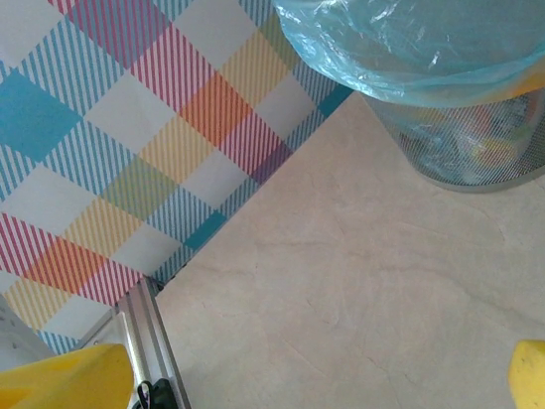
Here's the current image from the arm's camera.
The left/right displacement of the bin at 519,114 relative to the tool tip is 17 centimetres right.
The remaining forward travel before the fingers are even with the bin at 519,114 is 27 centimetres.
